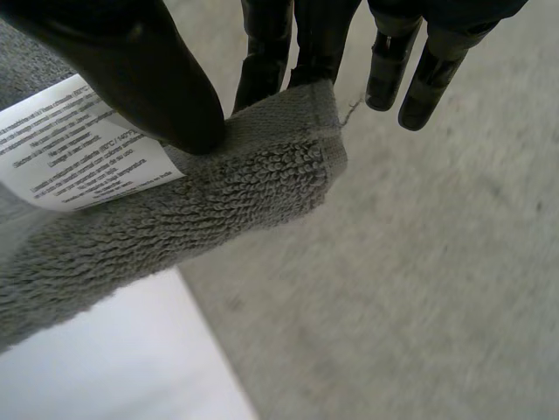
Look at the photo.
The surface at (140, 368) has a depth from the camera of 49 cm.
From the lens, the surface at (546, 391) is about 50 cm away.
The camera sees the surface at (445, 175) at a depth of 59 cm.
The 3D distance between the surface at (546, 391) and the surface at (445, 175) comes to 35 cm.
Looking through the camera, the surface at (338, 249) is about 62 cm away.
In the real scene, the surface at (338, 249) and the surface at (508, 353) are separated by 30 cm, point to point.
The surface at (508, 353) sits 52 cm from the camera.
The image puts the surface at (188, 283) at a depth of 71 cm.
